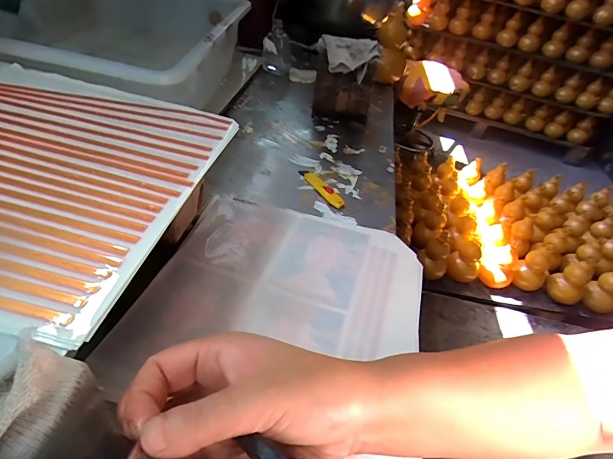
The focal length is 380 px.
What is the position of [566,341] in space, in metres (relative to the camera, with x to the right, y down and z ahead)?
(0.204, 0.088, 0.298)

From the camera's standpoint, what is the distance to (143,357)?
1.140 feet

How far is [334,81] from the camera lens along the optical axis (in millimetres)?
713

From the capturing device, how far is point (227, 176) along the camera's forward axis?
590 millimetres

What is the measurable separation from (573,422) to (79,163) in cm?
43.8

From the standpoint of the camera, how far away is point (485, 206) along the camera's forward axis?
1.30 metres

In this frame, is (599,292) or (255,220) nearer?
(255,220)

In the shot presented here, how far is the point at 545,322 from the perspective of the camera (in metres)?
1.10

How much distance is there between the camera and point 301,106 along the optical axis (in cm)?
81.9

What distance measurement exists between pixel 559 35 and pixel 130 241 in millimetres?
2127

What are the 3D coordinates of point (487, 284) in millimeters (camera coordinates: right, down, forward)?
(545, 166, 1145)

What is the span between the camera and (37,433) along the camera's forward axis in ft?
0.54

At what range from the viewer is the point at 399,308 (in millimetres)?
432

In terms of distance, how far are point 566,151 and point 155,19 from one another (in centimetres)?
213.4

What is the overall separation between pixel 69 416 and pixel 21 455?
0.02 metres

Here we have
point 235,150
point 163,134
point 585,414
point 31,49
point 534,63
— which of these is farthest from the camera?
point 534,63

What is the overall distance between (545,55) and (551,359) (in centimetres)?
200.3

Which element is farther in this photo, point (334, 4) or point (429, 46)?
point (429, 46)

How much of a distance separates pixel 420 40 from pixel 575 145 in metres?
1.00

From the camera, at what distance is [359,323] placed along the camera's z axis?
410 millimetres

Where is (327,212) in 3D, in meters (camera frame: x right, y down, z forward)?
(0.029, -0.024, 0.544)

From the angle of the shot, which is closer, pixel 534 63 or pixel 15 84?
pixel 15 84

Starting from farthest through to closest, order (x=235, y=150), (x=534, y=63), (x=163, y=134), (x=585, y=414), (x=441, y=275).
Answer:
(x=534, y=63), (x=441, y=275), (x=235, y=150), (x=163, y=134), (x=585, y=414)
